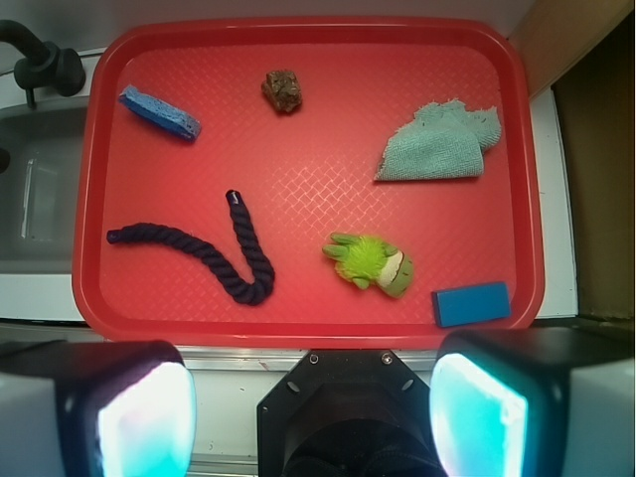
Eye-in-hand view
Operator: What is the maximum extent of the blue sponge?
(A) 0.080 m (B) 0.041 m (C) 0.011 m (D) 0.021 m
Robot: A
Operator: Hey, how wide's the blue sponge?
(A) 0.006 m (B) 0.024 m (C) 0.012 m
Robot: B
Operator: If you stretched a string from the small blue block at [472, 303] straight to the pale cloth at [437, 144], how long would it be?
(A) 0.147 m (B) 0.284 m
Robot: A
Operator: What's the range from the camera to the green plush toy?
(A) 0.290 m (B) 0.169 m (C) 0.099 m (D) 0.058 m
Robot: A
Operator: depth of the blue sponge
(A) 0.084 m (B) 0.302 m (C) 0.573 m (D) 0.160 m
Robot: B
